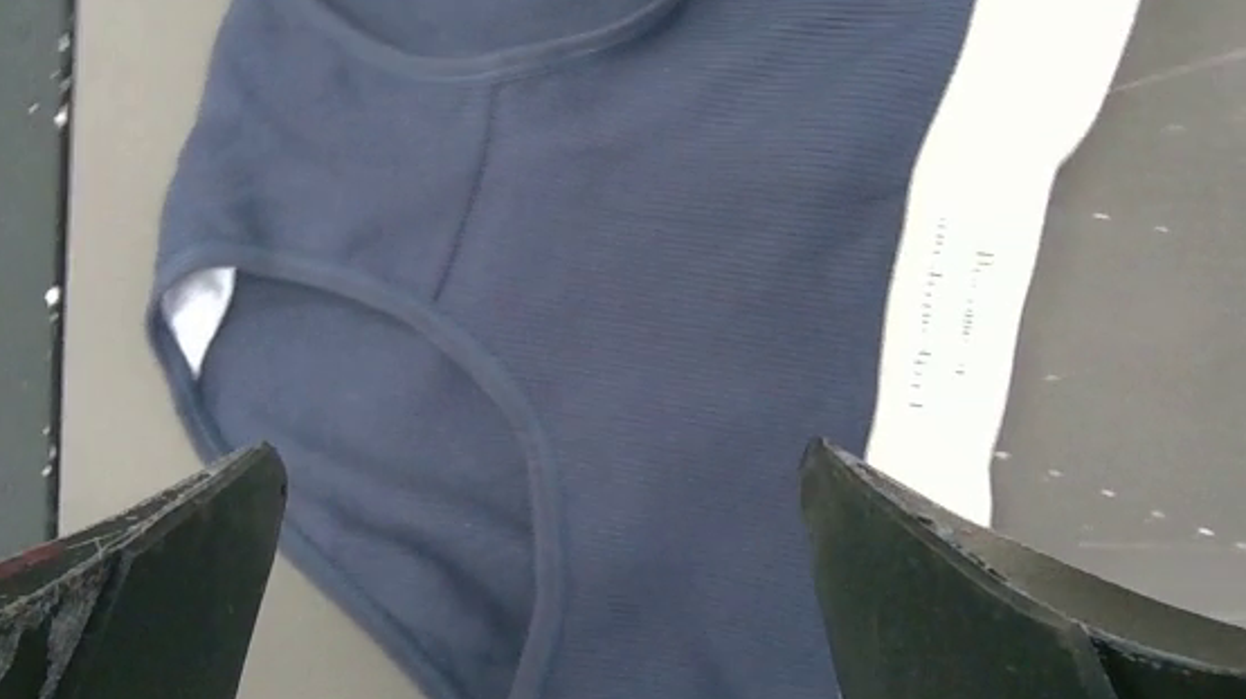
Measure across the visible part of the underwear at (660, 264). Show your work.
True size ≈ 24.0 cm
Opposite edges: (192, 128), (1010, 366)
Size in the image = √((1010 − 192)² + (366 − 128)²) = 852 px
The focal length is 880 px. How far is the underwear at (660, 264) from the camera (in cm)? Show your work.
Distance = focal length × true size / size in the image = 880 × 24.0 / 852 = 24.8 cm
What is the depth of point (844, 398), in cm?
24.6
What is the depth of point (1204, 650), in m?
0.070
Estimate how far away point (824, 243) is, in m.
0.247
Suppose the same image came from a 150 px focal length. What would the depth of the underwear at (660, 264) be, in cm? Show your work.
Distance = focal length × true size / size in the image = 150 × 24.0 / 852 = 4.2 cm
